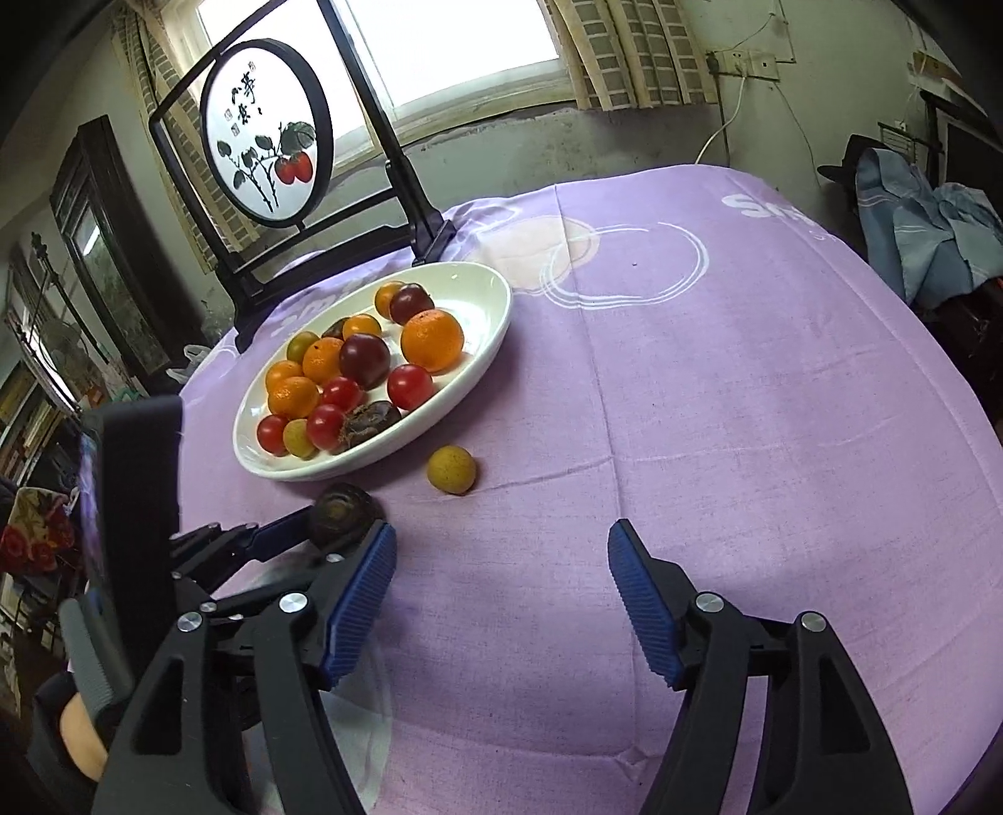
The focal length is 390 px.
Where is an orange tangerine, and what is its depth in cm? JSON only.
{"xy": [433, 335], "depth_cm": 25.0}
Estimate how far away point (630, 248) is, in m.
0.306
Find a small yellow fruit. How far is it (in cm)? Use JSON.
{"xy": [451, 471], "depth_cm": 19.4}
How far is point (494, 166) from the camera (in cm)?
87.2
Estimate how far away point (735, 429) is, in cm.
16.9
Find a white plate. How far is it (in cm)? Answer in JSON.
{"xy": [471, 293], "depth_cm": 31.6}
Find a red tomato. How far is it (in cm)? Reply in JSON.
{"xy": [409, 383], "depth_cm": 23.1}
